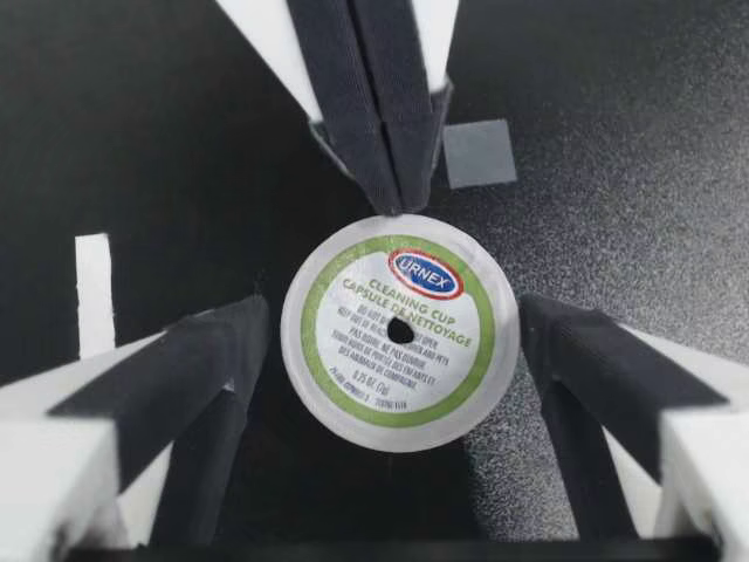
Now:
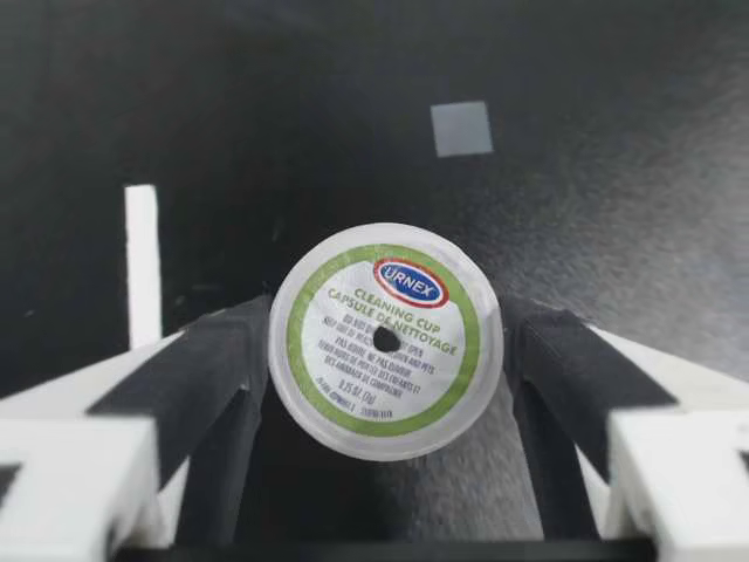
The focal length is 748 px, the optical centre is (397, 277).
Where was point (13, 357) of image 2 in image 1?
out of view
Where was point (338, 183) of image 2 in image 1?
[331, 206]
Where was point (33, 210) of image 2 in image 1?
out of view
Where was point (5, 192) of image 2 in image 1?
out of view
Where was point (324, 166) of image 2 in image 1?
[313, 185]
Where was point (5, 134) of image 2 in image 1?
out of view
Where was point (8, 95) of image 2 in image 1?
out of view
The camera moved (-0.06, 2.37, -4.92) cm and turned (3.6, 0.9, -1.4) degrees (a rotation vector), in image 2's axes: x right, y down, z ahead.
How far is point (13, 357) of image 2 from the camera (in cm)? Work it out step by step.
In image 1: out of view, so can't triangulate
Depth ≈ 22.6 cm
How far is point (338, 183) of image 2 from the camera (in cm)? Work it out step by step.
In image 1: (331, 206)
Lens distortion: small
Without the rotation = (331, 206) rotated by (-3.6, -0.9, 1.4) degrees = (321, 251)
Parallax in y = 251 - 183 = 68 px
Pixels from centre = 251 - 277 = -26 px
Depth = (focal length * move down - pixels from centre * move ahead) / parallax = (748 * 2.37 - (-26) * (-4.92)) / 68 = (1772.76 - 127.92) / 68 = 1644.84 / 68 = 24.2 cm
